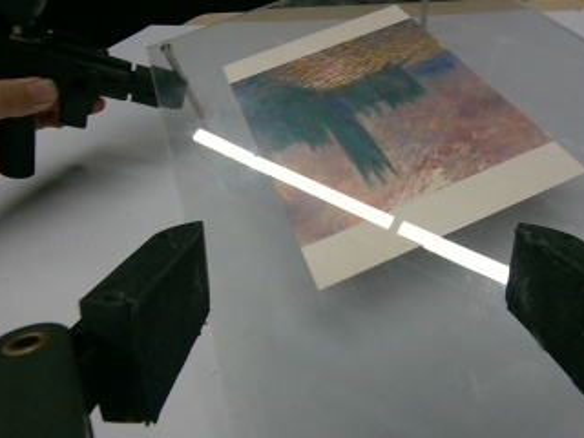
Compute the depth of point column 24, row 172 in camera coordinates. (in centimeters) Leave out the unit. 31.9
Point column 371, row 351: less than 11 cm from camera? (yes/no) No
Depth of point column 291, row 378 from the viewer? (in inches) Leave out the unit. 6.5
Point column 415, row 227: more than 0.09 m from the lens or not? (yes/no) Yes
